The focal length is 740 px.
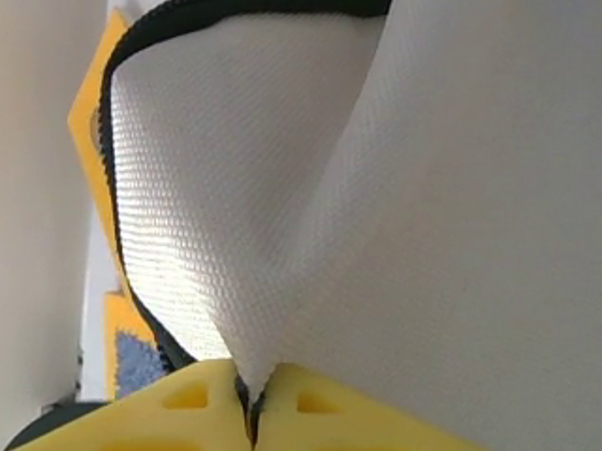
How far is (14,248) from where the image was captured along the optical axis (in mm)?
737

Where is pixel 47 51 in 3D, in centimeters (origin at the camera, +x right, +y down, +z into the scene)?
(-24.8, -17.0, 69.4)

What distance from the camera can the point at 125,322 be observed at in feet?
2.061

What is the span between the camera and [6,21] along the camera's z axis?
0.658 metres

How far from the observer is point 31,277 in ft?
2.493

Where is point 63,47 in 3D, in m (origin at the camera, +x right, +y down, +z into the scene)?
(-0.235, -0.175, 0.701)

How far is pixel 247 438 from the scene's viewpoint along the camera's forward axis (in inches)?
2.92

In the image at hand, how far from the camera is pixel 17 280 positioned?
0.751 metres

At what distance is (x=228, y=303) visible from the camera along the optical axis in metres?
0.093

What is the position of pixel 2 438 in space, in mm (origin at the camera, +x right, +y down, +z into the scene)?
(-321, 228, 801)

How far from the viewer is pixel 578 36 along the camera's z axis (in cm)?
22.3

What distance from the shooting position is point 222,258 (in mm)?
95
